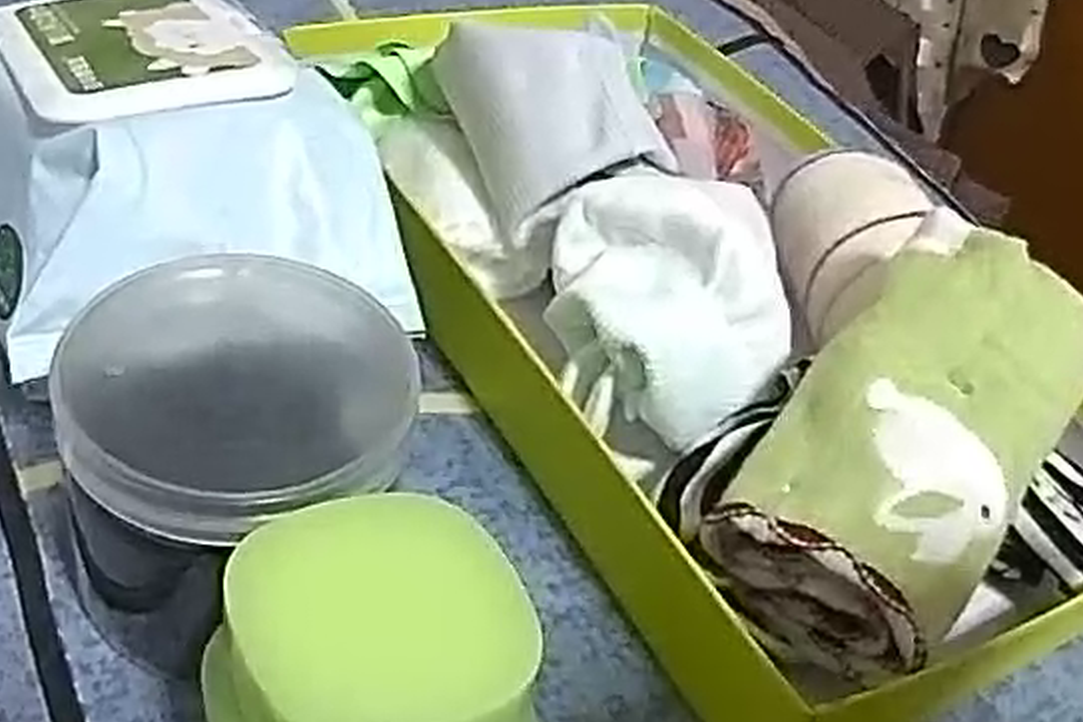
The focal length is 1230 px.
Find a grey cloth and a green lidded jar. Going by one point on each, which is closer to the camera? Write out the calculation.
Grey cloth: at (561, 120), depth ≈ 30.9 cm
Green lidded jar: at (371, 679), depth ≈ 18.3 cm
Compare the depths: 18.3 < 30.9
Closer to the camera: green lidded jar
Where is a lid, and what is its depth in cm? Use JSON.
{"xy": [232, 409], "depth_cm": 22.4}
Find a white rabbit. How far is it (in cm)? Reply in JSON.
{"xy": [920, 439], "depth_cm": 24.4}
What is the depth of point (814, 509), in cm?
23.8
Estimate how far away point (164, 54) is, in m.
0.282
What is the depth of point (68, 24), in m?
0.300
